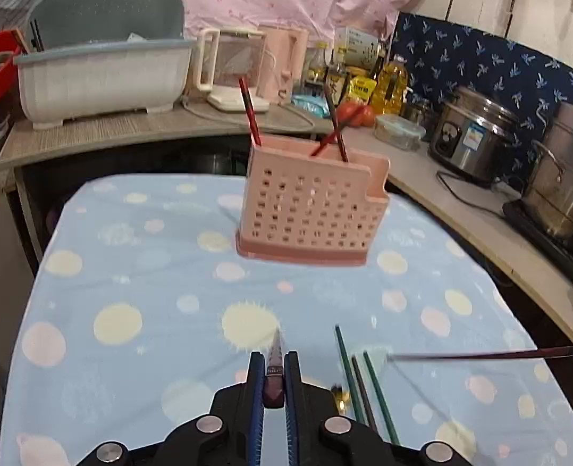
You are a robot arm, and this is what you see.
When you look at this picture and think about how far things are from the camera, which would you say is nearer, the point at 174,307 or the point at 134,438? The point at 134,438 is the nearer one.
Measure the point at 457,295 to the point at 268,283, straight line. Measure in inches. Somewhere around 11.7 inches.
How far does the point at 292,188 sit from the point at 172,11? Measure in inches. Around 26.0 inches, point to point.
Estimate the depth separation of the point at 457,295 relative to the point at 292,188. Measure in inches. Just about 3.0 inches.
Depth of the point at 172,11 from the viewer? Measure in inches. That's 26.0 inches.
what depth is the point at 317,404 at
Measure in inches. 3.1 inches, roughly.
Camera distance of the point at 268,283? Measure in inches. Around 15.3 inches.
